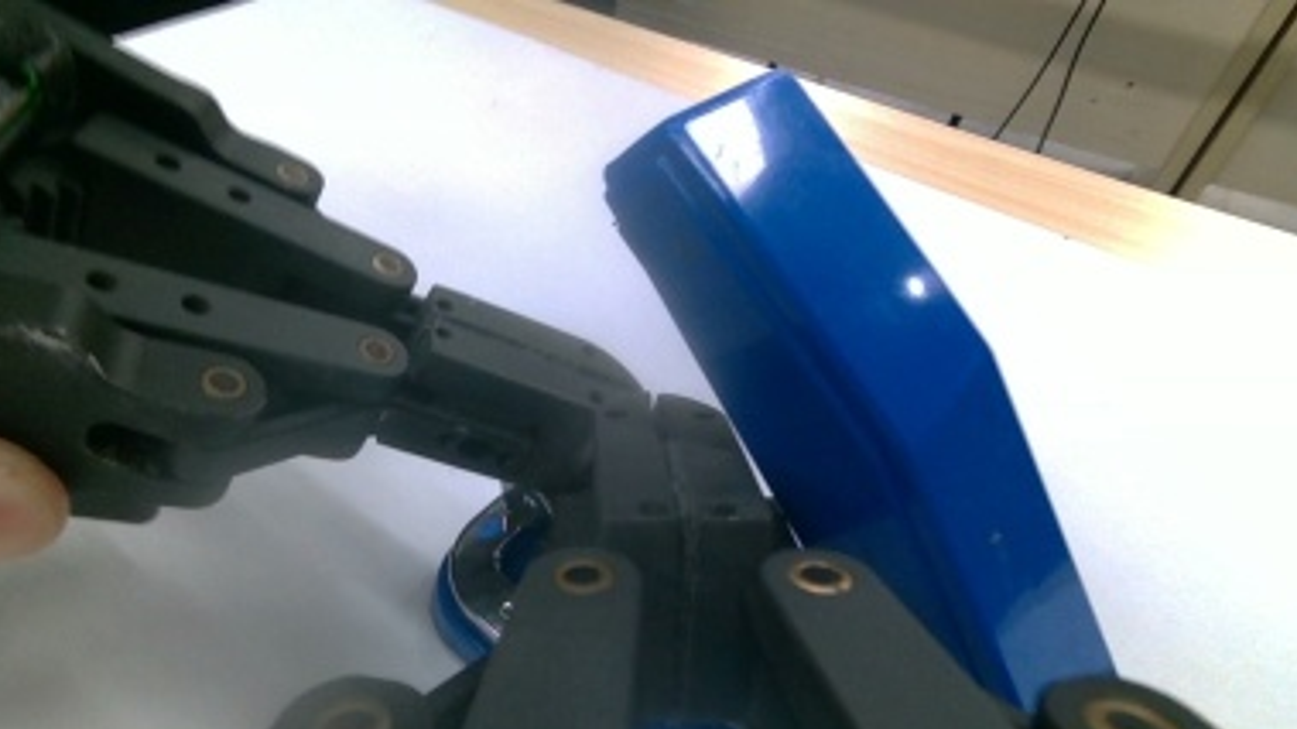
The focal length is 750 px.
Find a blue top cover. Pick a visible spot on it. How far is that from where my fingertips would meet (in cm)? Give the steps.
Where the fingertips would meet: pixel (646, 453), depth: about 11.2 cm
Blue top cover: pixel (833, 337), depth: about 6.9 cm
Forward = object depth - fingertip depth = 6.9 - 11.2 = -4.3 cm
Right of the fingertips: about 1.4 cm
Down from the fingertips: about -1.3 cm
Total distance = sqrt(forward^2 + right^2 + down^2) = sqrt((-4.3)^2 + 1.4^2 + (-1.3)^2) = 4.7 cm
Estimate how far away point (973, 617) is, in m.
0.07
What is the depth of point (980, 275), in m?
0.23
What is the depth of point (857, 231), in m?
0.07
